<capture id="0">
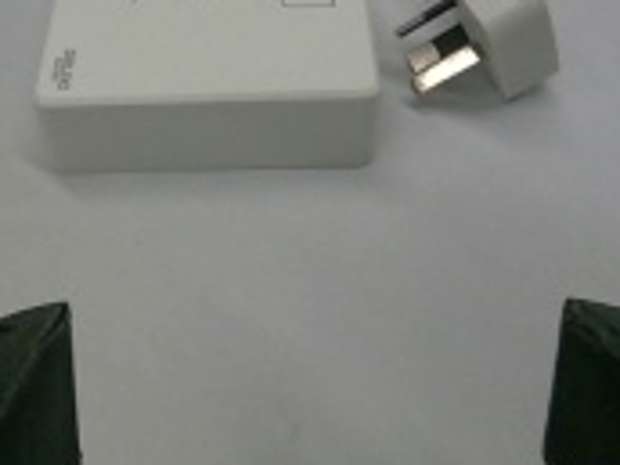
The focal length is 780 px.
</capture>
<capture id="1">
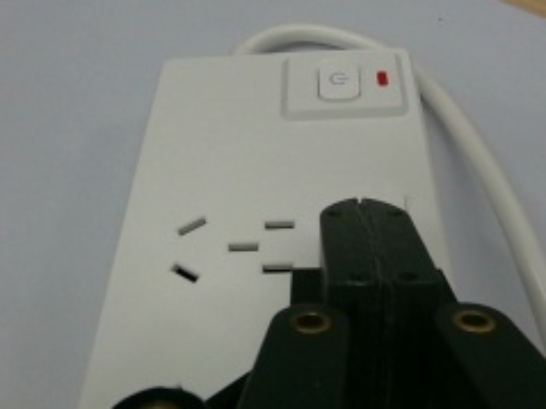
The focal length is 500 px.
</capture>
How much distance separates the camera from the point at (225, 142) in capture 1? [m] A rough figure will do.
About 0.15 m.
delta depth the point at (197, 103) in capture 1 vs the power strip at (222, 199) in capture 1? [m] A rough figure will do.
About 0.02 m.
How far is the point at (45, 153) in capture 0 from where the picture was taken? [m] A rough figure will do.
Depth: 0.21 m.
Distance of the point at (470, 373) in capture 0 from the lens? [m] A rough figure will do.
Estimated at 0.18 m.
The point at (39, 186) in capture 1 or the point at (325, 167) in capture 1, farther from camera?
It's the point at (39, 186) in capture 1.
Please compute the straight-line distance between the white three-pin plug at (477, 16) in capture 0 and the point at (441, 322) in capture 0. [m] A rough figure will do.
Around 0.08 m.
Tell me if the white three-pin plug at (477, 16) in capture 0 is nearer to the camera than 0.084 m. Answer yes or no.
no
